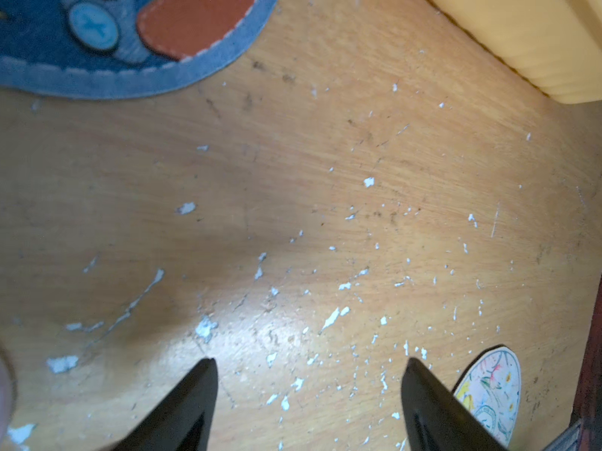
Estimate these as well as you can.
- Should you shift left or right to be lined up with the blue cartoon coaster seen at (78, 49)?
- Left.
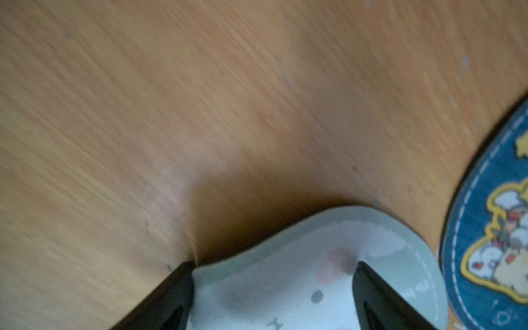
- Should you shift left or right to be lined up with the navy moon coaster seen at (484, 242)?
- Right.
